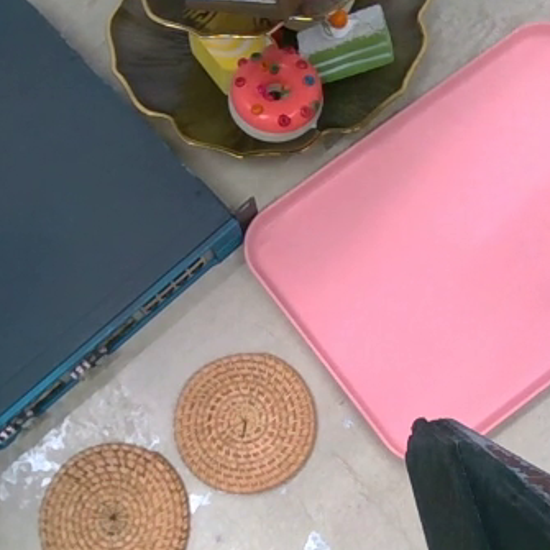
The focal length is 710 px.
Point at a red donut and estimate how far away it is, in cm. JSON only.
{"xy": [278, 84], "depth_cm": 50.2}
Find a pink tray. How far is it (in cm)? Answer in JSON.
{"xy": [442, 265], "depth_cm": 50.6}
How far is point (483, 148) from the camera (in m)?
0.523
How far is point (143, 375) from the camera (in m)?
0.515
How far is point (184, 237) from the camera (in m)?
0.493
